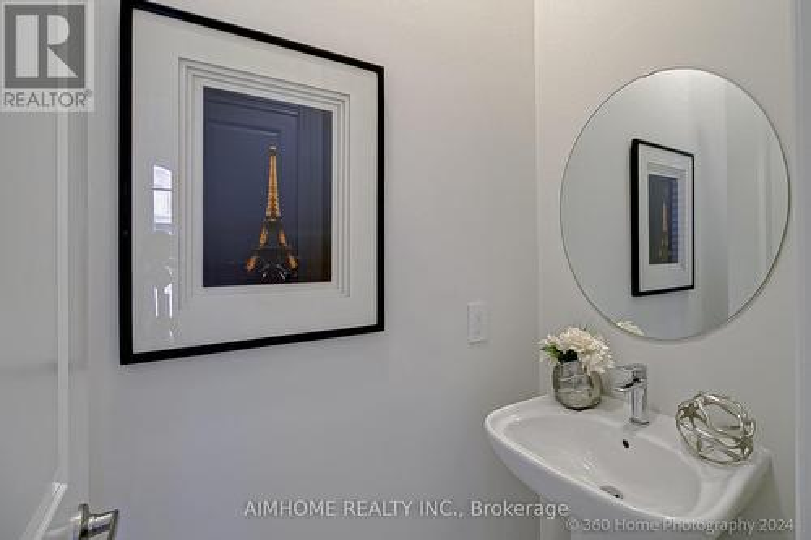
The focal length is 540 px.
Prompt: Find the real distance, not the image one, between the glass vase at column 576, row 386 and the sink basin at column 622, row 467. Round it. Tell me briefly.
Response: About 17 cm apart.

Prompt: dist the decorative metal sphere at column 716, row 428 to the flower arrangement at column 578, row 349? Round it. Tell me briefly.
Response: approx 27 cm

Prompt: Longest visible extent of the sink basin? Round it. Tell me briefly.
Response: About 49 cm.

Prompt: Quick check: width of the glass vase? Round it. Answer in a sentence.
Response: I'd say 11 cm.

Prompt: Give the depth of the sink basin relative to the camera. Round it. Answer in a sentence.
Response: Its depth is about 103 cm.

Prompt: I'd like to know the width of the decorative metal sphere. Round it. Tell me briefly.
Response: Somewhere near 15 cm.

Prompt: The flower arrangement is how far from the camera? Round it. Answer in a sentence.
Response: It's roughly 111 cm from the lens.

